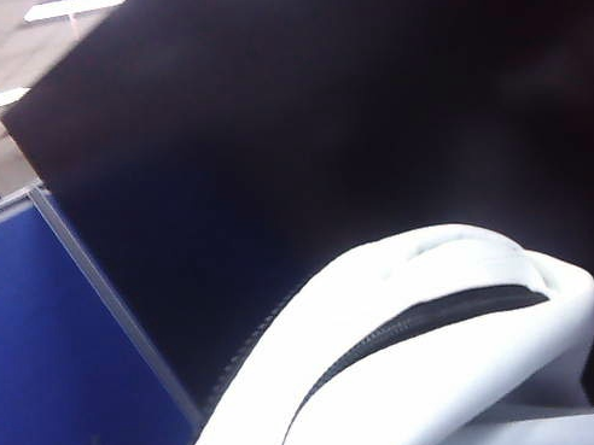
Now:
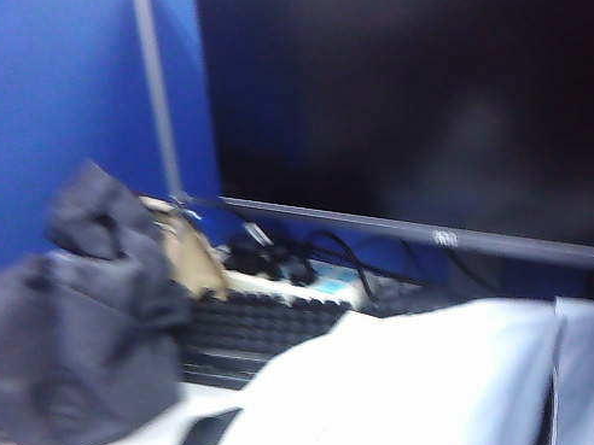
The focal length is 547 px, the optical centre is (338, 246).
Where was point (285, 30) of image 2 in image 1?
[206, 250]
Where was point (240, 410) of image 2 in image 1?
out of view
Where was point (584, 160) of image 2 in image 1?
out of view
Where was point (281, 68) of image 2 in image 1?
[223, 290]
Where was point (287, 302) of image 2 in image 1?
out of view
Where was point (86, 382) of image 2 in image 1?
out of view
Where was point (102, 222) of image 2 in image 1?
out of view
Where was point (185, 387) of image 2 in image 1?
out of view
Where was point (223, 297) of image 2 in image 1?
out of view
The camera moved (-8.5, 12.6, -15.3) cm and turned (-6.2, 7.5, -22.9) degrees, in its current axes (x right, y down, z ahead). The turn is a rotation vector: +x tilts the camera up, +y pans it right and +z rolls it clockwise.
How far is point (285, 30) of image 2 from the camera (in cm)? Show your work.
Same point in image 1: (206, 250)
Lens distortion: small
Without the rotation = (206, 250) rotated by (6.2, -7.5, 22.9) degrees = (149, 122)
Shift in x = 149 - 285 = -136 px
Pixels from centre = 149 - 338 = -189 px
Depth = (focal length * move right - pixels from centre * move ahead) / shift = (547 * (-8.5) - (-189) * (-15.3)) / (-136) = (-4649.5 - 2891.7) / (-136) = -7541.2 / (-136) = 55.4 cm
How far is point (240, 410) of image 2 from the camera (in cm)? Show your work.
Same point in image 1: out of view, so can't triangulate
Depth by eye ~ 44.7 cm
